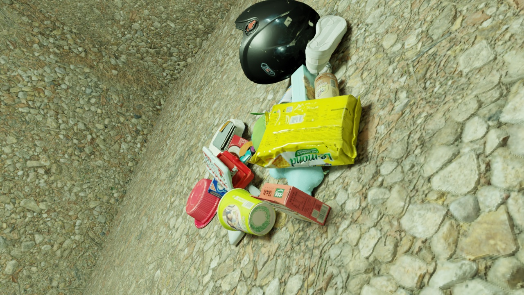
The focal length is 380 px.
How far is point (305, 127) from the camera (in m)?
0.790
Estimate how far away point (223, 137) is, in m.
1.272
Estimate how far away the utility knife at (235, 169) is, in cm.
115.6
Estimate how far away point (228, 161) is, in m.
1.205
